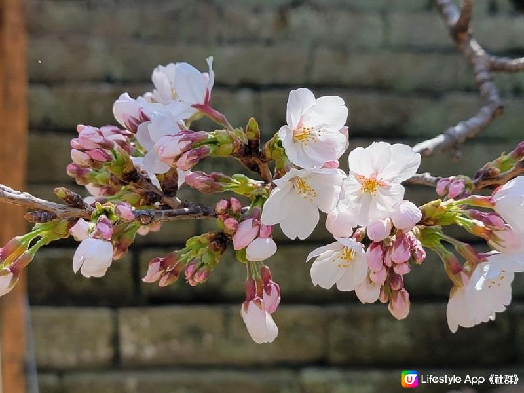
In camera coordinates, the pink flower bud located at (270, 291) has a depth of 30cm.
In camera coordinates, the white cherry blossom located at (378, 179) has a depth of 29cm.
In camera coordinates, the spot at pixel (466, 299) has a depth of 30cm.
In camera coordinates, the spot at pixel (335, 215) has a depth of 28cm.
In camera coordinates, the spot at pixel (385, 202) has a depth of 29cm.
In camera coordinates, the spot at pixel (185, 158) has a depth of 29cm.
